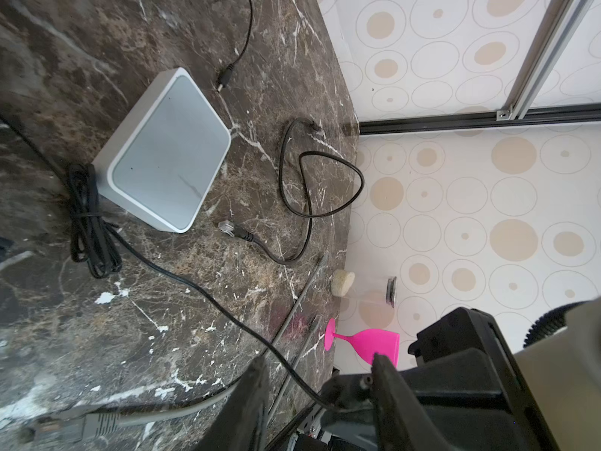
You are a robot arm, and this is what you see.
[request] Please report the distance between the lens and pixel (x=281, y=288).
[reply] 40.0 centimeters
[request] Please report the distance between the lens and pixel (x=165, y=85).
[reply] 19.0 centimeters
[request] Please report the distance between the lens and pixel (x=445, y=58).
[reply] 56.3 centimeters
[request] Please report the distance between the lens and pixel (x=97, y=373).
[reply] 18.2 centimeters
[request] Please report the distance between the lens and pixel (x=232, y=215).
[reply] 29.2 centimeters
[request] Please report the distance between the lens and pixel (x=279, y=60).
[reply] 35.9 centimeters
